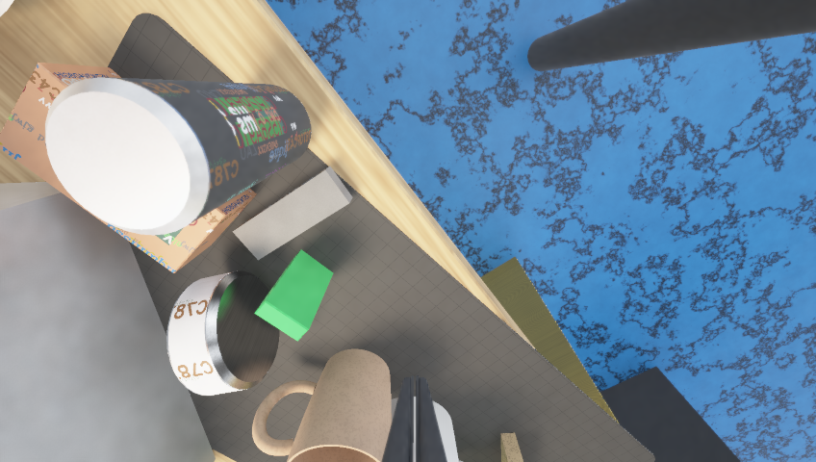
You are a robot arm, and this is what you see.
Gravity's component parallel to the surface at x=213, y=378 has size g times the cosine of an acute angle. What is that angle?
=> 82°.
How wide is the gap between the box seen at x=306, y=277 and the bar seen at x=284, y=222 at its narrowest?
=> 1.3 centimetres.
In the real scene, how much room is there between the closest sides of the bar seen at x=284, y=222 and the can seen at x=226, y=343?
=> 1.3 centimetres.
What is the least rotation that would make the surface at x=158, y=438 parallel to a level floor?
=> 90°.
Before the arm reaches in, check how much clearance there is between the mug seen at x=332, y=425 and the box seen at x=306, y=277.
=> 6.9 centimetres.
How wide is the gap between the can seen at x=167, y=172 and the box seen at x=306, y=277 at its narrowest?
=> 6.9 centimetres.
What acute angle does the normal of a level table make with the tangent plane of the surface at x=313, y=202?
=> 90°.
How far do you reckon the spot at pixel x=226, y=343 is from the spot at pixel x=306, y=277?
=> 6.5 centimetres.
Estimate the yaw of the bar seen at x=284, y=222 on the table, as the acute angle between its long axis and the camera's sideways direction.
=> 32°.
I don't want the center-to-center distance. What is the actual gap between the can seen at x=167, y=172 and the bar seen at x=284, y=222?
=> 1.6 centimetres.
